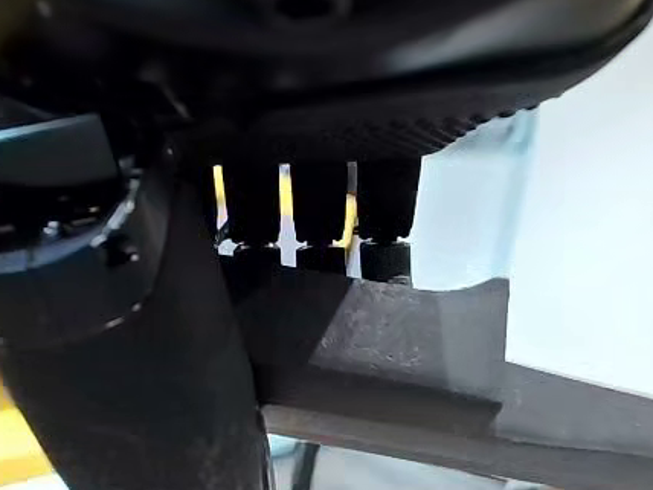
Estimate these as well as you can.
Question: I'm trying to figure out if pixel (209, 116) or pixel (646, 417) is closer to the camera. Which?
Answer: pixel (209, 116)

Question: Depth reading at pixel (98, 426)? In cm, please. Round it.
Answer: 7 cm

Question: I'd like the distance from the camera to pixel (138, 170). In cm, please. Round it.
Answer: 6 cm

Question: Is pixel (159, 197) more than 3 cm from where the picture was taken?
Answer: yes

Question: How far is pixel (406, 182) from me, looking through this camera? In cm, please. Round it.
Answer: 12 cm

